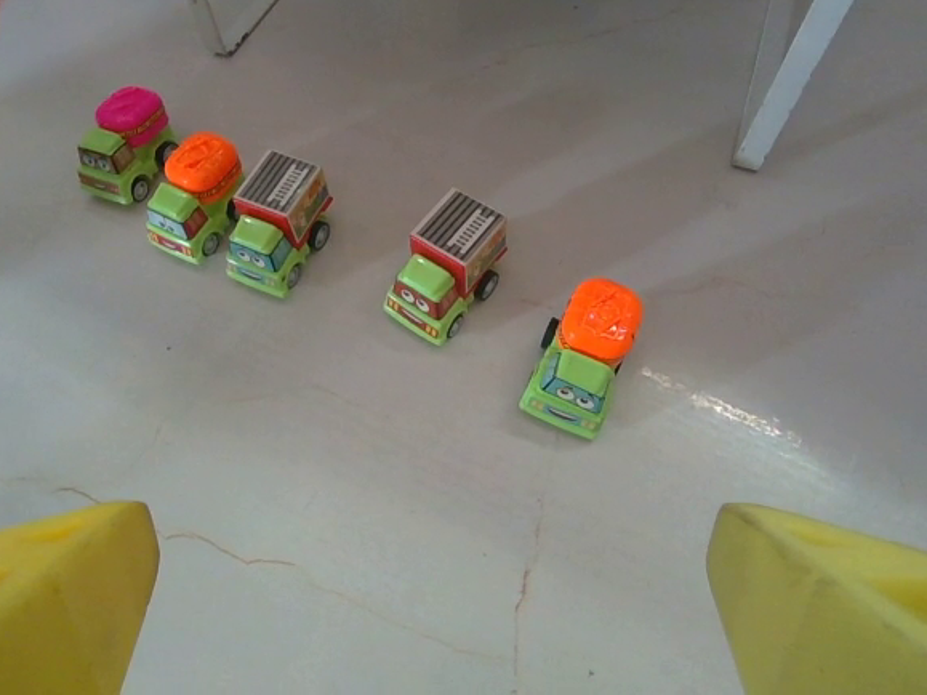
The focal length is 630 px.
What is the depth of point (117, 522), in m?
0.084
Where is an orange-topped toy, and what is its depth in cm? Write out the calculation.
Pixel: (191, 213)
Edges: (174, 255), (222, 138)
Apparent span = √((222 - 174)² + (255 - 138)²) = 126 px
Physical span ≈ 5.5 cm
Distance = focal length · physical span / apparent span = 630 · 5.5 / 126 = 27.5 cm
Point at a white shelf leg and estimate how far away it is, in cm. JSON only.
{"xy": [774, 95], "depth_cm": 25.0}
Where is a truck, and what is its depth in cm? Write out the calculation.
Pixel: (457, 245)
Edges: (414, 331), (484, 206)
Apparent span = √((484 - 414)² + (331 - 206)²) = 143 px
Physical span ≈ 5.6 cm
Distance = focal length · physical span / apparent span = 630 · 5.6 / 143 = 24.7 cm
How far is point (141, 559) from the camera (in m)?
0.091
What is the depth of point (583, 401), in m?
0.214
